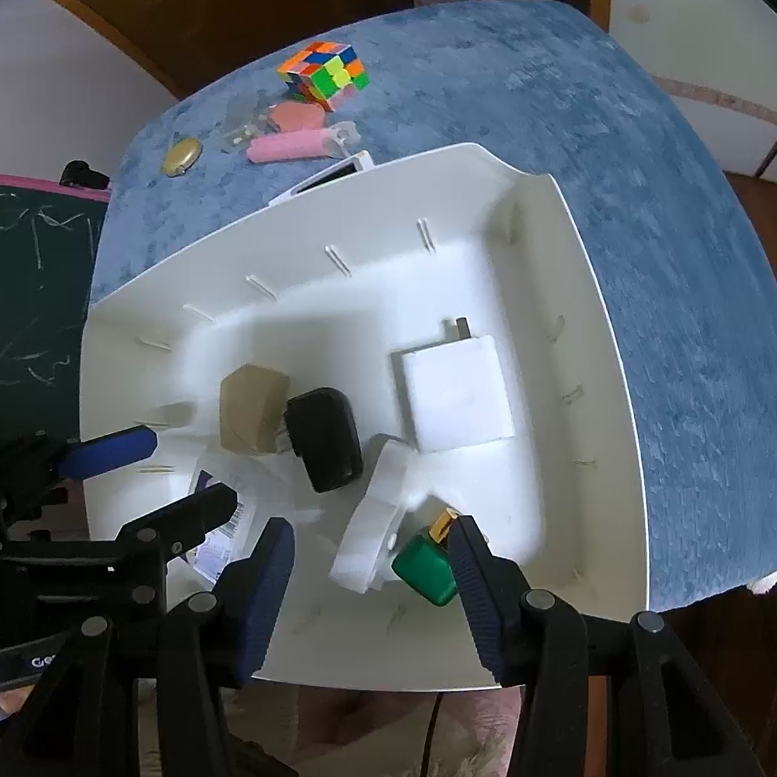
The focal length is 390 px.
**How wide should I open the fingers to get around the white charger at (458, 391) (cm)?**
5.0 centimetres

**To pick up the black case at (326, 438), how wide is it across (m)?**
0.040 metres

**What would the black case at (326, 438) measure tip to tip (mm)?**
59 millimetres

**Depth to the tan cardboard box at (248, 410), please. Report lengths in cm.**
23.8 centimetres

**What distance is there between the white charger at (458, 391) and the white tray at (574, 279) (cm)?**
8.1 centimetres

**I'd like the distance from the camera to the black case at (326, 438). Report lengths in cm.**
22.2 centimetres

